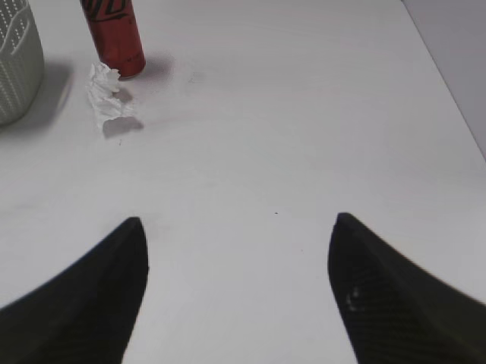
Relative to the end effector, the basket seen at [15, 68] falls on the left.
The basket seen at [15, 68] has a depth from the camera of 16.9 in.
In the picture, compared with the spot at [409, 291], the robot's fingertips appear higher.
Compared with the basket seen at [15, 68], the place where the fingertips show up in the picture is lower.
